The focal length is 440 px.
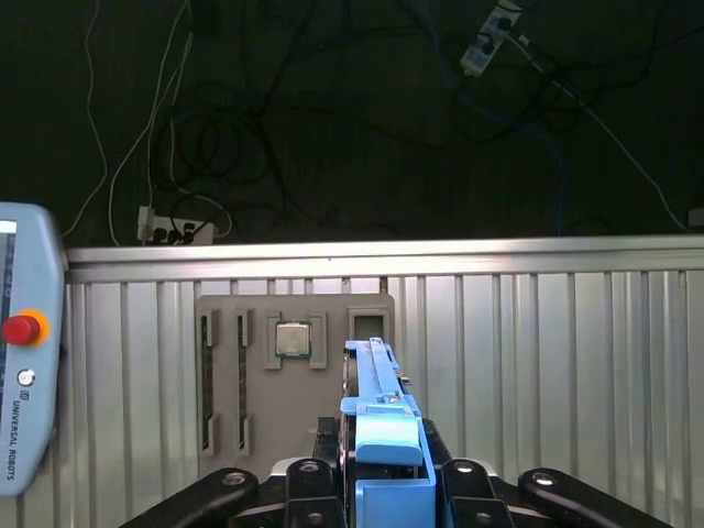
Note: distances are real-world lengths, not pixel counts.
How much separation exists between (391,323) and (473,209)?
932 millimetres

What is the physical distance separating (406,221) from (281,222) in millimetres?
372

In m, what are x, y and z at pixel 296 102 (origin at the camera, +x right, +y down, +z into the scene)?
(-0.165, -0.497, 1.291)

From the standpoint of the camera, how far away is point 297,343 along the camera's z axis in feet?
1.45

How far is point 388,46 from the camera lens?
1.28m

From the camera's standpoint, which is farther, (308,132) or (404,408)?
(308,132)

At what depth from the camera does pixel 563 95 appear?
1.28 metres

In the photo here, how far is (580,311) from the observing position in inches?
18.01

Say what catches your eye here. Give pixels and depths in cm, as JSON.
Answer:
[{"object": "small square chip", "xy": [292, 340], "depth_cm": 44.2}, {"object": "grey fixture plate", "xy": [237, 385], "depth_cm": 43.4}, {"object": "power strip", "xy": [177, 231], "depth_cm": 127.7}, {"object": "disk", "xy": [380, 380], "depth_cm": 17.3}, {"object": "teach pendant", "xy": [22, 375], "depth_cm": 42.8}, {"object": "ribbed metal tabletop", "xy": [550, 364], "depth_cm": 45.8}]

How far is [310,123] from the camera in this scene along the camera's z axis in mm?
1291

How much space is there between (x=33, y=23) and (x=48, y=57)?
0.11 metres

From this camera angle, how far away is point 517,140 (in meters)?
1.29

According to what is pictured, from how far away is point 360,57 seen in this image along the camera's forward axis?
1.29 meters

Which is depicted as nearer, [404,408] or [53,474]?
[404,408]

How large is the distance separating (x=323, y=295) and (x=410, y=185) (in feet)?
2.98

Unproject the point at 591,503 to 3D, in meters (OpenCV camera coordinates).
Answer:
(0.055, 0.054, 0.100)

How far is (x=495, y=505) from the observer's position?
0.10 metres

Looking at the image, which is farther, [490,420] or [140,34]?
[140,34]
